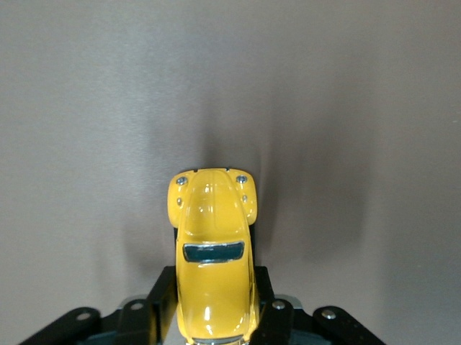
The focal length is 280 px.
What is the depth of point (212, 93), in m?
0.15
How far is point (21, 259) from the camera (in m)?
0.16
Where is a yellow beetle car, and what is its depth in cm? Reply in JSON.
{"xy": [212, 252], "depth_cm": 13.5}
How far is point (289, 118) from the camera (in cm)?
15.8
